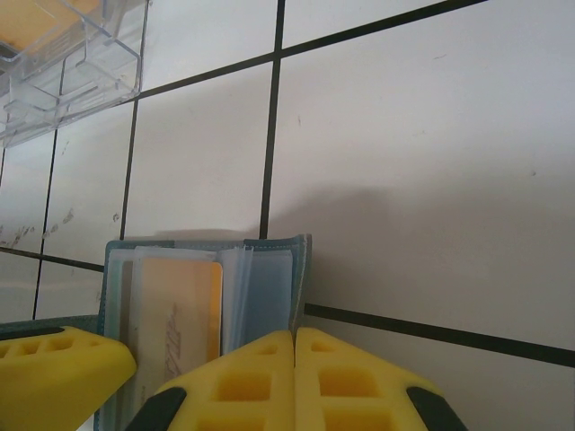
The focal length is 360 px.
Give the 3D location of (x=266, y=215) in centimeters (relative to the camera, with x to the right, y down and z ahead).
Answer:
(-0.8, -0.2, 14.1)

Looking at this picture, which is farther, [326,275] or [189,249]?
[189,249]

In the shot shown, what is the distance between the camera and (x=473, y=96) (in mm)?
103

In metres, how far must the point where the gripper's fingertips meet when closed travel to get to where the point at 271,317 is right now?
0.024

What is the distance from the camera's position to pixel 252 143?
149mm

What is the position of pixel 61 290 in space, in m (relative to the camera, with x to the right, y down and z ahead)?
(-0.148, 0.047, 0.230)

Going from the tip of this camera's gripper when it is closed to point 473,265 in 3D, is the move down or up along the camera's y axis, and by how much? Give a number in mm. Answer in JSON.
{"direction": "up", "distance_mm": 22}

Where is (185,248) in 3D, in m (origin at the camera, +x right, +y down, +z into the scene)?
(-0.046, 0.013, 0.162)

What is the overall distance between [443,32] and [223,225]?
10.7 centimetres

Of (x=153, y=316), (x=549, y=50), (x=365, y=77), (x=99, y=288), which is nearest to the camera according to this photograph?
(x=549, y=50)

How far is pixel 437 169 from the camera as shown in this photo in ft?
0.349

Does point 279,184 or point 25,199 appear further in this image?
point 25,199

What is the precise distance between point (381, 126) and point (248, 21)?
0.279 ft

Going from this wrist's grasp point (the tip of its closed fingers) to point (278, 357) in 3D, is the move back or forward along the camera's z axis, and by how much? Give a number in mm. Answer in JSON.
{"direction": "back", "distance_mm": 18}

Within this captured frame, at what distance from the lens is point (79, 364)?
14.5 centimetres

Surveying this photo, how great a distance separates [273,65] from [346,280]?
9.3 cm

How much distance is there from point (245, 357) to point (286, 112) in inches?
3.85

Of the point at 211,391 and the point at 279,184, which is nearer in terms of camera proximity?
the point at 211,391

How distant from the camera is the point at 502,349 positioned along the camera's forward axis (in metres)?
0.093

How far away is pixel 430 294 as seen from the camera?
104 mm

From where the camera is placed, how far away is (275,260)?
0.383 ft

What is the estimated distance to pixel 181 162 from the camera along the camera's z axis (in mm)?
174

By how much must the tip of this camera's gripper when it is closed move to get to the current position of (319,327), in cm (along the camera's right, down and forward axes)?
(0.9, 0.3, 3.0)

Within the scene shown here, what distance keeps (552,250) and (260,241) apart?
9.2 cm

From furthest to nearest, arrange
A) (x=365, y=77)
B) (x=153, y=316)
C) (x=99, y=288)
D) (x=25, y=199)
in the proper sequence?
(x=25, y=199), (x=99, y=288), (x=153, y=316), (x=365, y=77)

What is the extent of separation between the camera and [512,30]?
99 millimetres

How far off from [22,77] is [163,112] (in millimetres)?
133
